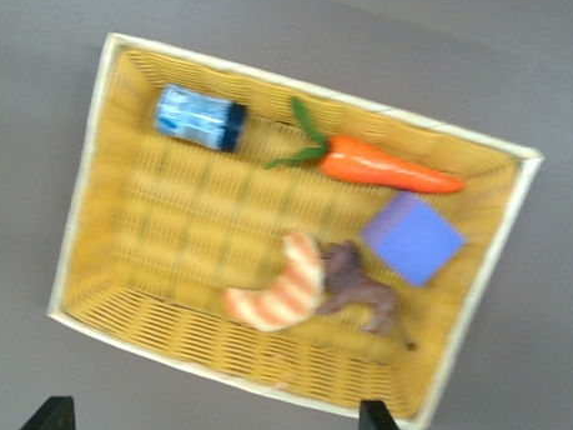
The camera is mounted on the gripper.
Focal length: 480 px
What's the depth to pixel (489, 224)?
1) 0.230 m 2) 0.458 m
2)
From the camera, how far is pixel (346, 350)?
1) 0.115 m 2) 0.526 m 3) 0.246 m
2)
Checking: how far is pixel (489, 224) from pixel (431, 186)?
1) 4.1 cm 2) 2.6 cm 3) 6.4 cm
3)
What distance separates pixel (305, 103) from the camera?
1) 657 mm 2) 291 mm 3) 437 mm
3)
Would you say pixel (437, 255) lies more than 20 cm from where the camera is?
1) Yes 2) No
1)
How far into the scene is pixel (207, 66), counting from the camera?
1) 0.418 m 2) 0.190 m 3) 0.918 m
1)
